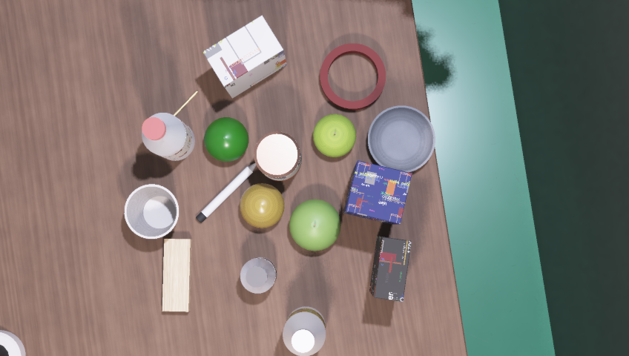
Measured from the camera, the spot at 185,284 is 1.8 m away.
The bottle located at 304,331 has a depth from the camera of 1.5 m.
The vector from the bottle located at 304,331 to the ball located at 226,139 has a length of 0.3 m.
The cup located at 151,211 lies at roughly 1.8 m from the camera.
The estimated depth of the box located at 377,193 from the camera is 1.6 m.
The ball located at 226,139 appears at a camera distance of 1.7 m.
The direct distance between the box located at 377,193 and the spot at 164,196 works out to 0.4 m.
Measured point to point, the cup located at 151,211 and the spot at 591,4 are 0.7 m apart.
